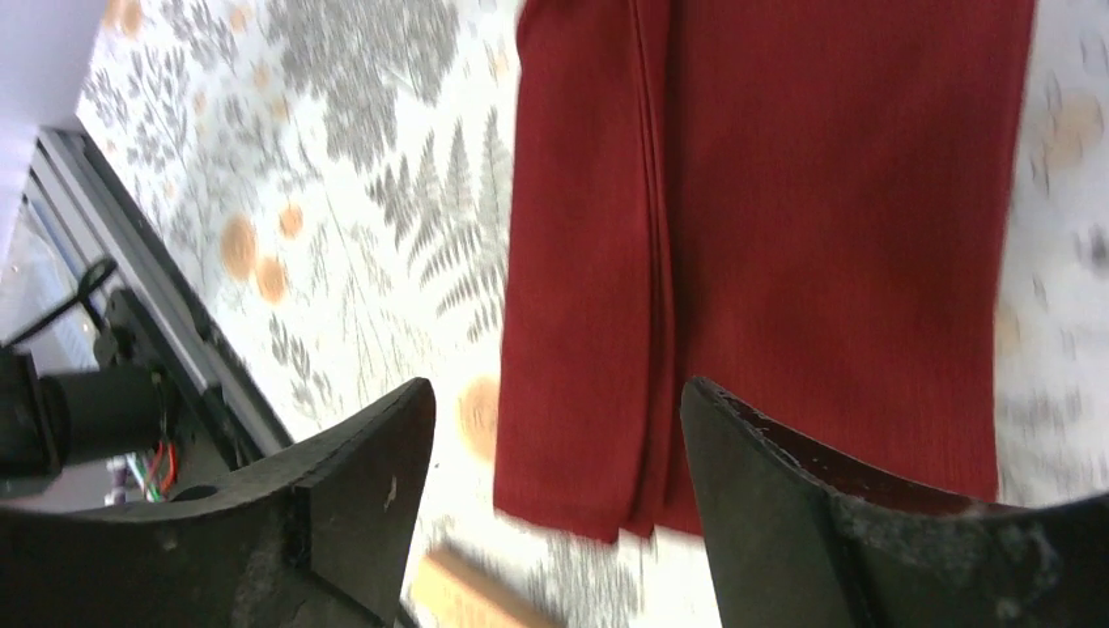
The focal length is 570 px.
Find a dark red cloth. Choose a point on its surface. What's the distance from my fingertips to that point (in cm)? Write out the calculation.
Where the fingertips would meet: pixel (556, 390), depth ≈ 14.9 cm
Dark red cloth: pixel (760, 190), depth ≈ 19.1 cm
Forward = object depth - fingertip depth = 19.1 - 14.9 = 4.2 cm
Right of the fingertips ≈ 6.9 cm
Down from the fingertips ≈ -6.2 cm
Straight-line distance = sqrt(forward^2 + right^2 + down^2) = sqrt(4.2^2 + 6.9^2 + (-6.2)^2) = 10.2 cm
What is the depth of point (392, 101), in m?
0.284
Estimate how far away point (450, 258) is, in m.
0.268
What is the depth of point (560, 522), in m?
0.216
